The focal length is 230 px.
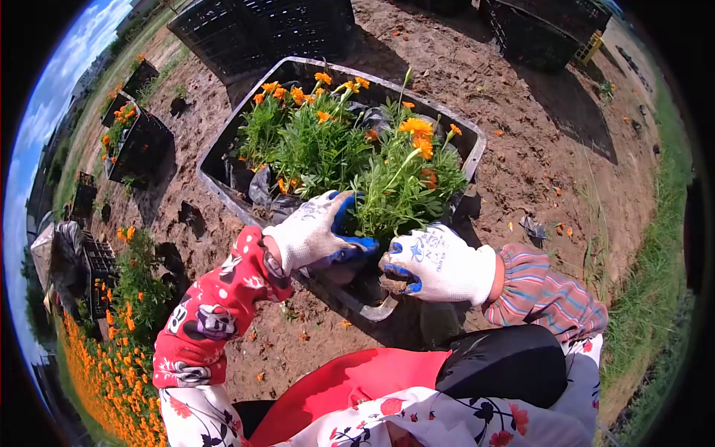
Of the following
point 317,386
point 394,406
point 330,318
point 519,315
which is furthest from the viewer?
point 330,318

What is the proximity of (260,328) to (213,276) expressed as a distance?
47.8cm

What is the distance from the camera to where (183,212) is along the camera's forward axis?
0.63 m

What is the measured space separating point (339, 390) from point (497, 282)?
328mm

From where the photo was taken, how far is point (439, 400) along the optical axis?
0.18 m

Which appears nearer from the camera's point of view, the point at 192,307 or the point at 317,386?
the point at 192,307

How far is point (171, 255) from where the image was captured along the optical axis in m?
0.65

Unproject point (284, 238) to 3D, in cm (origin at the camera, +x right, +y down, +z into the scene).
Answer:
(-6.9, 0.2, 22.1)

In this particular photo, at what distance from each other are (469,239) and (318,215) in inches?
17.70

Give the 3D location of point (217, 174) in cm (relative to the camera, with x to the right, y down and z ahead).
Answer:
(-30.3, -13.8, 43.1)

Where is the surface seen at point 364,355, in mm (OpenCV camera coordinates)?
(19, 212, 369)

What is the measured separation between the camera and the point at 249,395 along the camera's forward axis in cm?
58.6

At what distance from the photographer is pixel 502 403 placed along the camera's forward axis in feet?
0.40

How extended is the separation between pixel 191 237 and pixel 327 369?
69.3cm

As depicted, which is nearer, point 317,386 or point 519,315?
point 519,315

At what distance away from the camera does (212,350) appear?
19.9 centimetres

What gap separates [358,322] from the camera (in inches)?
22.07

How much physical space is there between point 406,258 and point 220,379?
26.9 centimetres

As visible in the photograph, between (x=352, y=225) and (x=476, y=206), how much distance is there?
0.43 metres

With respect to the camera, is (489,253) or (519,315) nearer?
(519,315)

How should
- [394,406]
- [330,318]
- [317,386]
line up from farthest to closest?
1. [330,318]
2. [317,386]
3. [394,406]

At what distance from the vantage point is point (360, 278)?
327 millimetres

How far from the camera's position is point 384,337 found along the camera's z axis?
1.785 feet
